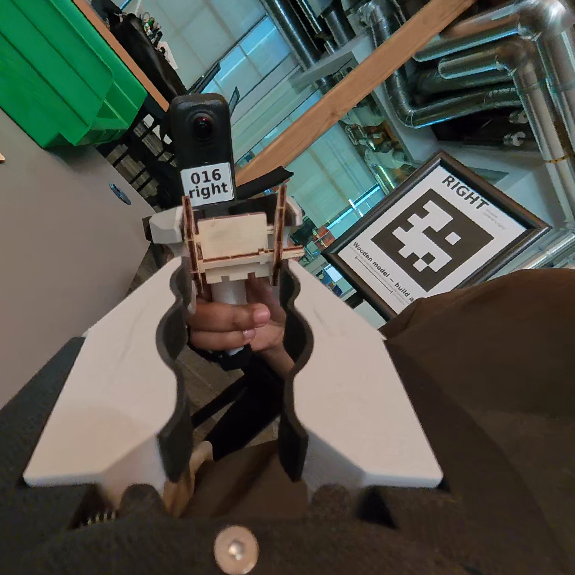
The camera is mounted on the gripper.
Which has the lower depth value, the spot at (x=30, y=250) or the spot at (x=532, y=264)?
the spot at (x=30, y=250)

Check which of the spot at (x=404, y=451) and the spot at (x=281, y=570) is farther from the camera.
the spot at (x=404, y=451)

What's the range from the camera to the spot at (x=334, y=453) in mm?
68 millimetres

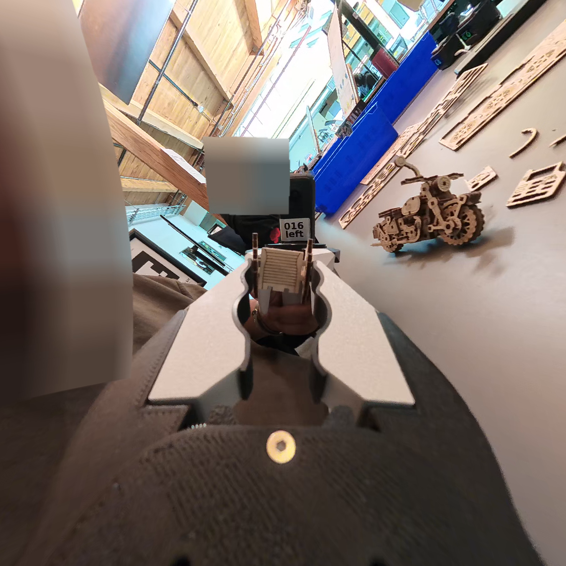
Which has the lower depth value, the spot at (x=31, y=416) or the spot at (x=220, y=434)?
the spot at (x=220, y=434)

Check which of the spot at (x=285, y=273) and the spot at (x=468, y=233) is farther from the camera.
the spot at (x=468, y=233)

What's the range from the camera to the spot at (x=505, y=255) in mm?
165 millimetres

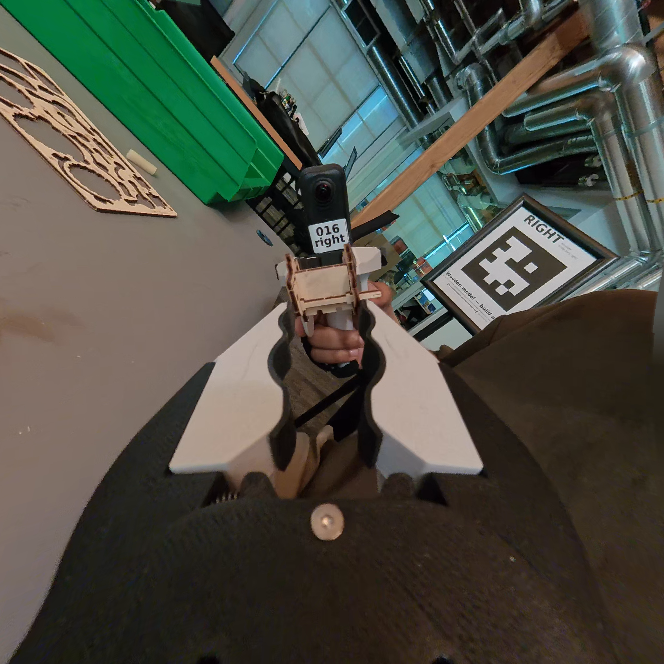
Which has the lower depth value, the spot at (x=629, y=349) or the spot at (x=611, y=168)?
the spot at (x=629, y=349)

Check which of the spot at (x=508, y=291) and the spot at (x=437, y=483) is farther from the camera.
the spot at (x=508, y=291)

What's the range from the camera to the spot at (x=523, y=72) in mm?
2138 millimetres

